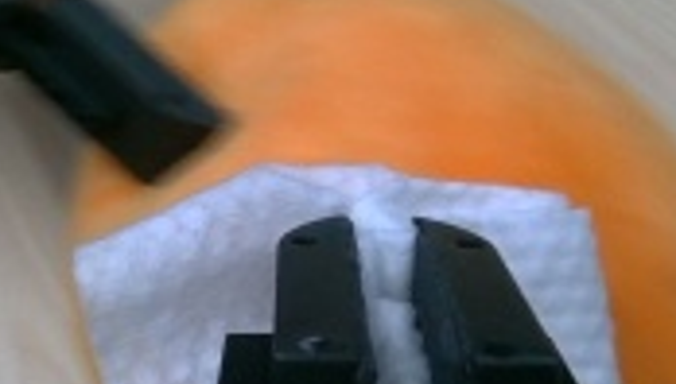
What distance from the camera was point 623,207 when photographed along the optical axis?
124 millimetres

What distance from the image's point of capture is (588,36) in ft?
0.949

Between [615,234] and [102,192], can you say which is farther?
[102,192]

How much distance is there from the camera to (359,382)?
7.4 cm

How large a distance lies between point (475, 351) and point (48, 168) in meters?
0.209

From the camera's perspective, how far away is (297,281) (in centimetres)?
8.7

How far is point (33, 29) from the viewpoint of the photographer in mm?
144

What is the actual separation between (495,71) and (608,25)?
0.175m

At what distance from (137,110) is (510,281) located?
0.076 metres

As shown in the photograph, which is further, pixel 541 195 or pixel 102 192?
pixel 102 192

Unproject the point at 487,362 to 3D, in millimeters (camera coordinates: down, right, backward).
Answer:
(15, 13, -74)

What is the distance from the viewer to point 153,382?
0.117 m

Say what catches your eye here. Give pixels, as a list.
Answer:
- white wipe (219, 288)

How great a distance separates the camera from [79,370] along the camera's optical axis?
21.1cm

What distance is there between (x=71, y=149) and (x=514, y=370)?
0.215 metres

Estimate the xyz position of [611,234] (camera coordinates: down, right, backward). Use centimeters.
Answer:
(0.6, 3.9, -12.2)

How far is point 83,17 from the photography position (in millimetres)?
142
